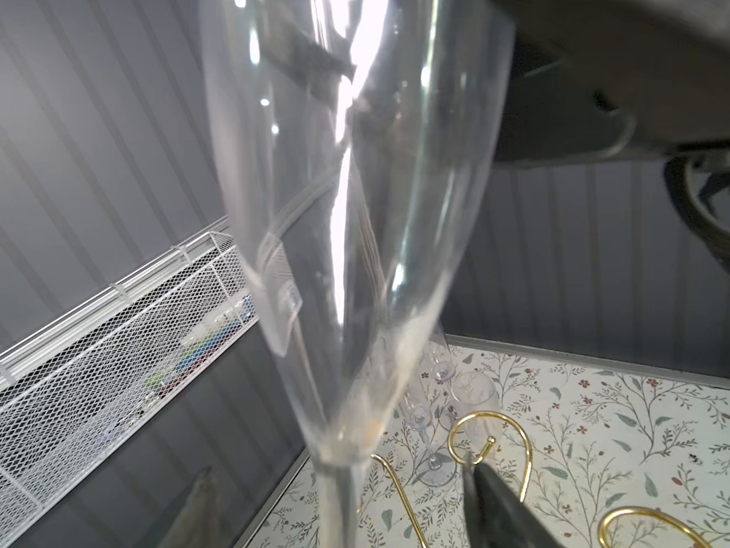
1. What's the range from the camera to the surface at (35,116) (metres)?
0.41 metres.
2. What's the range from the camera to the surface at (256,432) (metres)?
0.68 metres.
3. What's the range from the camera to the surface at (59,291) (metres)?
0.43 metres.
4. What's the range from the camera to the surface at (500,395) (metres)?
0.72 metres.
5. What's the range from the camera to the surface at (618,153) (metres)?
0.08 metres.
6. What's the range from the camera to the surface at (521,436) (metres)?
0.60 metres.
